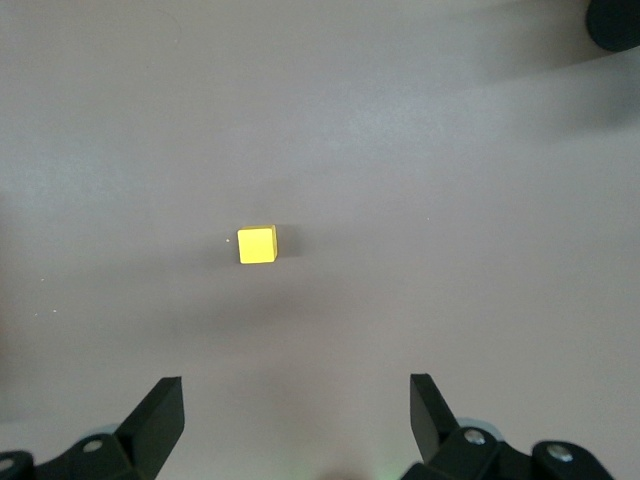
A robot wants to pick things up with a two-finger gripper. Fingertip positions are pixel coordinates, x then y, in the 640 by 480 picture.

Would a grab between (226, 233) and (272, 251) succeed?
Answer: No

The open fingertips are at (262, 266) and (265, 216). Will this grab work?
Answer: Yes

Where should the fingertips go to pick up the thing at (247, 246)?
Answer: [[237, 243], [283, 240]]

